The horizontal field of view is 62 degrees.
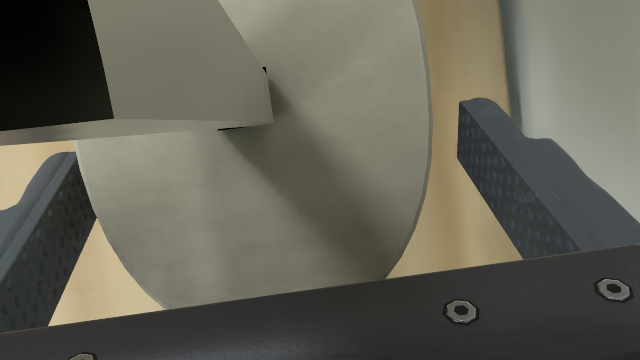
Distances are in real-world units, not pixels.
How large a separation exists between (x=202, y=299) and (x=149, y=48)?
4.26 inches

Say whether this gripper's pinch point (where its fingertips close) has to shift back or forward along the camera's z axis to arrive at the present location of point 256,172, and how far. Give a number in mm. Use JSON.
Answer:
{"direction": "back", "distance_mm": 40}

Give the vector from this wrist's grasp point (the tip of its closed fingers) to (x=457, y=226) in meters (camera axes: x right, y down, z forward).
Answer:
(0.087, 0.033, 0.127)

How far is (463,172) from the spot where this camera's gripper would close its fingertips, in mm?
153

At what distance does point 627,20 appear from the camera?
0.640ft

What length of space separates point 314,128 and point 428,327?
0.063 m

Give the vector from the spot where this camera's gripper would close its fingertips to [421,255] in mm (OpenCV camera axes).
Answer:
(68, 49, 128)

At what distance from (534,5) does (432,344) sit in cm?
24.2

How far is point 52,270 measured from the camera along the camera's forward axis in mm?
129

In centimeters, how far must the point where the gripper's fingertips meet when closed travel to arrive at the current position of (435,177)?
14.5

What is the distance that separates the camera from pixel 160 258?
124 millimetres

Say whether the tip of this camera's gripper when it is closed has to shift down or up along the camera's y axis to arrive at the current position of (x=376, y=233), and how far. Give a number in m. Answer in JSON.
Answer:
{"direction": "down", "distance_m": 0.020}

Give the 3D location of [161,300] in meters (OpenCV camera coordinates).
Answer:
(-0.037, 0.028, 0.125)

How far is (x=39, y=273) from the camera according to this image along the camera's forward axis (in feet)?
0.403

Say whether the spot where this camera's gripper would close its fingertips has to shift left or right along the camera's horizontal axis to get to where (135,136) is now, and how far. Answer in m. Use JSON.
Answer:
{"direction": "left", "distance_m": 0.028}

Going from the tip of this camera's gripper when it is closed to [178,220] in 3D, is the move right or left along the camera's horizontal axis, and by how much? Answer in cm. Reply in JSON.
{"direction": "left", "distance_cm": 1.9}

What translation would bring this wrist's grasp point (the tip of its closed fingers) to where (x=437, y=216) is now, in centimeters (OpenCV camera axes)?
(7.6, 2.8, 12.6)

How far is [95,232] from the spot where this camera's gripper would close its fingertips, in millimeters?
163

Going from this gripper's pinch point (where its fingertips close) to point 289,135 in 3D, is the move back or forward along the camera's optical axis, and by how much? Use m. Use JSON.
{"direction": "back", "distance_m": 0.041}

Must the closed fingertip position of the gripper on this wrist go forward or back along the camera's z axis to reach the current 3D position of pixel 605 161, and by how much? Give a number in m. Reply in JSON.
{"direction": "forward", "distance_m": 0.059}
